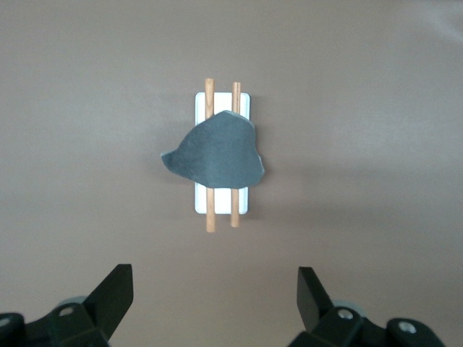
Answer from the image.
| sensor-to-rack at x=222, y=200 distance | 22.4in |
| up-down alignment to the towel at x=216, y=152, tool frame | 3.0in up |
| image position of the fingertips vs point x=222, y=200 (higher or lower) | lower |
